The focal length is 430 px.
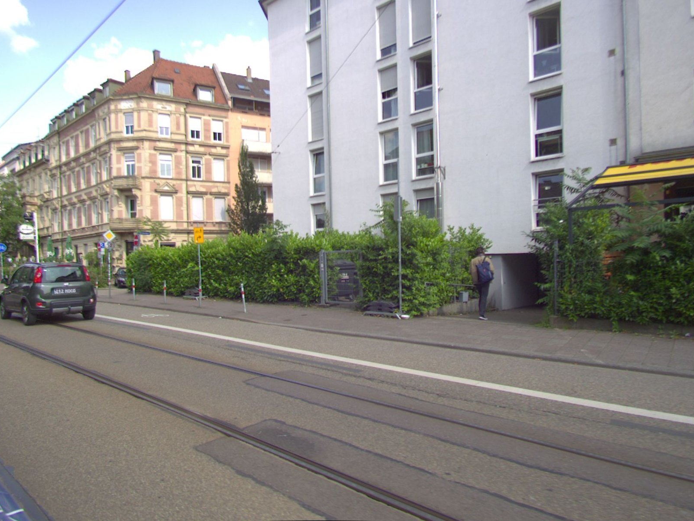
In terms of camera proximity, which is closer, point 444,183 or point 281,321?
point 281,321

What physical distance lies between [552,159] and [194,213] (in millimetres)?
31409

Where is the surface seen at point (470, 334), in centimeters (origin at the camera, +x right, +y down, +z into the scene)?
(254, 149, 911)

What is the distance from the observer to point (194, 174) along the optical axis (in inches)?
1560

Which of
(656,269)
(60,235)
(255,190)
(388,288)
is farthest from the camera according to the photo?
(60,235)

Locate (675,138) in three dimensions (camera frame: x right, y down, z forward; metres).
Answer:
(9.41, -3.40, 12.95)

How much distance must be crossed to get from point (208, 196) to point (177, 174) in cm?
321

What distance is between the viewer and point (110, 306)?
1064cm

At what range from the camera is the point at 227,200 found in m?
39.9

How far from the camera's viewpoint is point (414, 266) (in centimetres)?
1169

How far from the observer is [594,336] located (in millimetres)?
8475

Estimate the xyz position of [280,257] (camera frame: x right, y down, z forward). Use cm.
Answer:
(-228, -11, 1473)

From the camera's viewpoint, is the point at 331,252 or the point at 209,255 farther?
the point at 209,255

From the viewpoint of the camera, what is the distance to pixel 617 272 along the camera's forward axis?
8.86m

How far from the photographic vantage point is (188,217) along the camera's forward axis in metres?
38.1

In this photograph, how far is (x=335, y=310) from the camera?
13.3 metres

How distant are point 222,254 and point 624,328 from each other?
42.1 ft

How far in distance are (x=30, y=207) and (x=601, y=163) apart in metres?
58.1

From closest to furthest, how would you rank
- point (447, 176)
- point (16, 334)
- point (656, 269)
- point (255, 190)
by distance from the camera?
1. point (656, 269)
2. point (16, 334)
3. point (447, 176)
4. point (255, 190)

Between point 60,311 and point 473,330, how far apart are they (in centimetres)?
939

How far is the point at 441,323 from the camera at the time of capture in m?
10.6

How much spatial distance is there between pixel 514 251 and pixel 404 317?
6.52m

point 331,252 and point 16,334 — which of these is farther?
point 331,252
